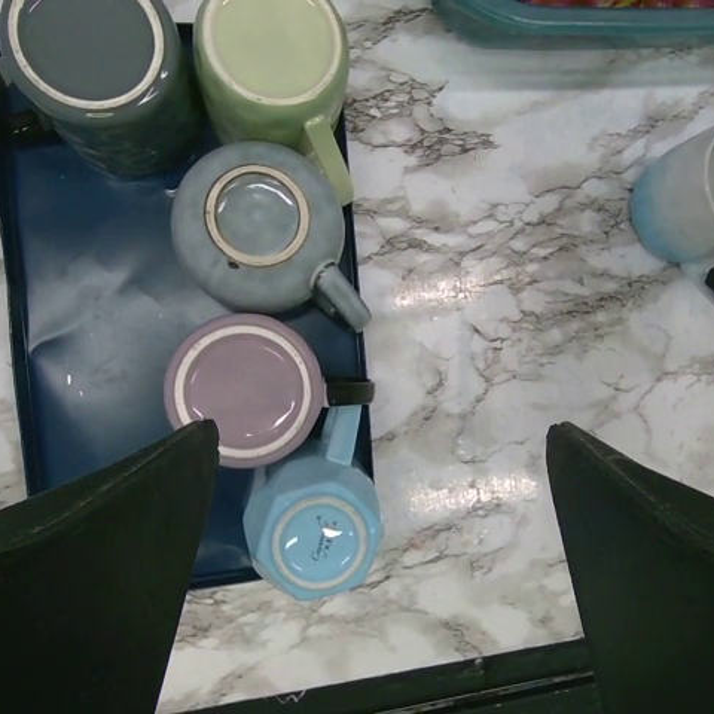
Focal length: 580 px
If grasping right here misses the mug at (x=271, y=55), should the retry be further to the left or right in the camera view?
left

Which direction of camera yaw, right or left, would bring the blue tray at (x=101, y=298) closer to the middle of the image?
left

